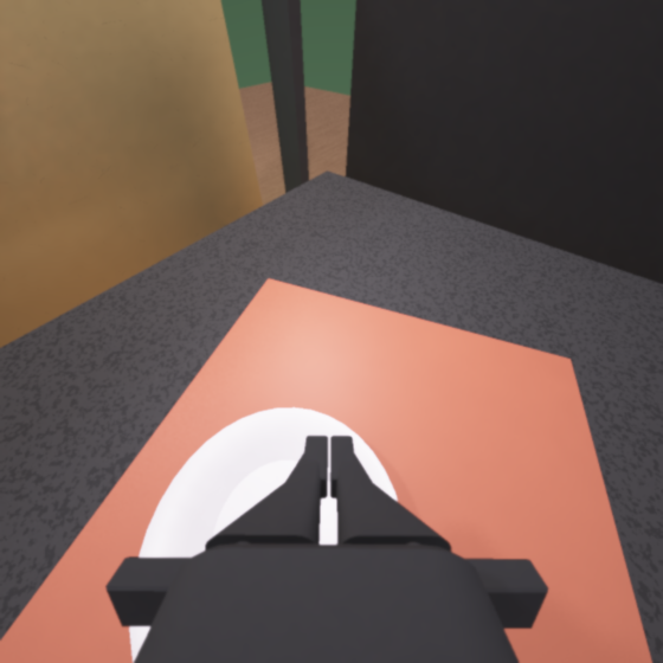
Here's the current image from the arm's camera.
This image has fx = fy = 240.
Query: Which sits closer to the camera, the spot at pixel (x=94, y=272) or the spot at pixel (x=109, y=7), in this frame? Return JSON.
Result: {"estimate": "spot at pixel (x=109, y=7)"}
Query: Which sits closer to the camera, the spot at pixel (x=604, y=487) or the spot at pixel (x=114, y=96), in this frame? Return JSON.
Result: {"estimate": "spot at pixel (x=604, y=487)"}
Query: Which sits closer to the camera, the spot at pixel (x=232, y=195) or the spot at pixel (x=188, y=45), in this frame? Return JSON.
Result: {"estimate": "spot at pixel (x=188, y=45)"}
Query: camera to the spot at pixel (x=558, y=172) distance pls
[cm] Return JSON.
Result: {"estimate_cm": 33}
